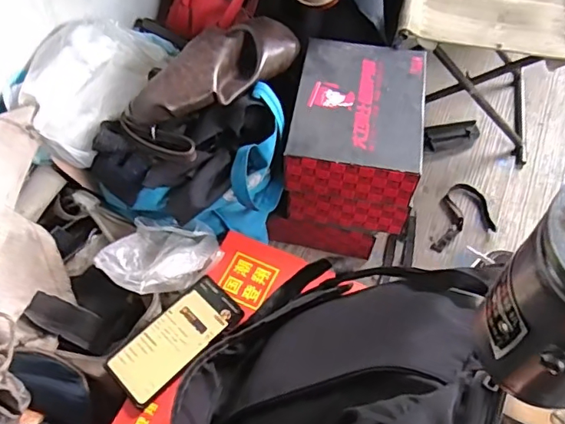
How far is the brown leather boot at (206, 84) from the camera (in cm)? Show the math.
Edges: (141, 149), (274, 20)
Real span across the line of sight: about 23.1 cm
Span in the image = sqrt((274 - 141)^2 + (149 - 20)^2) = 185 px
Focal length: about 520 px
Depth = focal length * real span / span in the image = 520 * 23.1 / 185 = 64.9 cm
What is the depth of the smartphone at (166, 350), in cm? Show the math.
Edges: (122, 387), (226, 293)
Real span across the line of sight: about 16.2 cm
Span in the image = sqrt((226 - 122)^2 + (387 - 293)^2) = 140 px
Depth = focal length * real span / span in the image = 520 * 16.2 / 140 = 60.2 cm
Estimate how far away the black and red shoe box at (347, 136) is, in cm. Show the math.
Edges: (356, 44), (356, 228)
Real span across the line of sight: about 25.0 cm
Span in the image = 228 - 44 = 184 px
Depth = focal length * real span / span in the image = 520 * 25.0 / 184 = 70.7 cm
